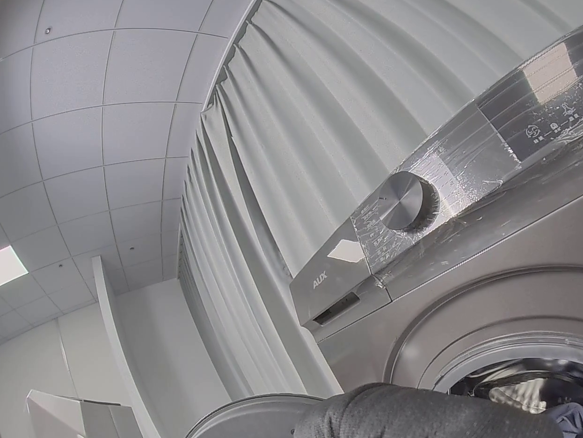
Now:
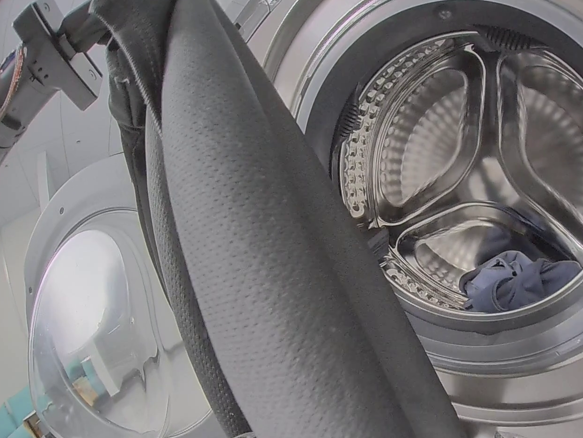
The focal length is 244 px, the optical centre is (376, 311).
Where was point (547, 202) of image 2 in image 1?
out of view
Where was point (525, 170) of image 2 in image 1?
hidden
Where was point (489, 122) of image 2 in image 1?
hidden
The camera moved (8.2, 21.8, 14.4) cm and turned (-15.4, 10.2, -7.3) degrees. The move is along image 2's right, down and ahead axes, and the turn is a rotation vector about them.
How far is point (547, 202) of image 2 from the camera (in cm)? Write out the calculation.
Match in image 1: out of view, so can't triangulate
Depth ≈ 33.5 cm
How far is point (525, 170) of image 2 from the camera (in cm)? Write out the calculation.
Match in image 1: hidden, so can't triangulate
Depth ≈ 32.6 cm
